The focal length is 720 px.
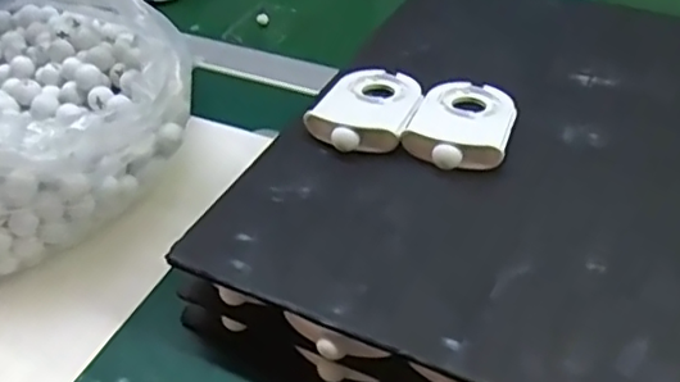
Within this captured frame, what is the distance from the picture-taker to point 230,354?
0.39 m

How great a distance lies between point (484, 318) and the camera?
332 mm

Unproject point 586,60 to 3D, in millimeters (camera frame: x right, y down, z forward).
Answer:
(170, -90, 499)

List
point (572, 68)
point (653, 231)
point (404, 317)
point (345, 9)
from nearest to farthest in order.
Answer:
point (404, 317)
point (653, 231)
point (572, 68)
point (345, 9)

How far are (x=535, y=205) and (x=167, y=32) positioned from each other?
0.24m

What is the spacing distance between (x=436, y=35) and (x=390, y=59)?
1.89 inches

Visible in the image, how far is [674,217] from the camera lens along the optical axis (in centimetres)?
37.9

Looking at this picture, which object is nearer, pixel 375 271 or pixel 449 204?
pixel 375 271

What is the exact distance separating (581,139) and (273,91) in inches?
12.61

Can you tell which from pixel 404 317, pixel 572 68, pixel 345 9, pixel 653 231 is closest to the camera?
pixel 404 317

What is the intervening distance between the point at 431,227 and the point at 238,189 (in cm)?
11.3

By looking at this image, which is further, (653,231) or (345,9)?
(345,9)

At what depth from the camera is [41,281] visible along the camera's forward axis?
43.4 cm

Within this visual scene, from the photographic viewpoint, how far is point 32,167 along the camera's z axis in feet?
1.27

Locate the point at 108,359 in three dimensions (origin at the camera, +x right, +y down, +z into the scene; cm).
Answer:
(-12.5, 9.1, 39.1)

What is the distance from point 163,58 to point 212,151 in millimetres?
98

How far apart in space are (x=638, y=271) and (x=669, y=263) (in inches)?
0.64

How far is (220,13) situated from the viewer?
0.75m

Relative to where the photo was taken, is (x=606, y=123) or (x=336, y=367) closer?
(x=336, y=367)

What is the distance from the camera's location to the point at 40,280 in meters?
0.43

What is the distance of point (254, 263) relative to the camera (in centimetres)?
36.5

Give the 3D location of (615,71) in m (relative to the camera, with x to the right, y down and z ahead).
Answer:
(0.185, -0.081, 0.487)

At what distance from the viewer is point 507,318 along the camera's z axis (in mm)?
332
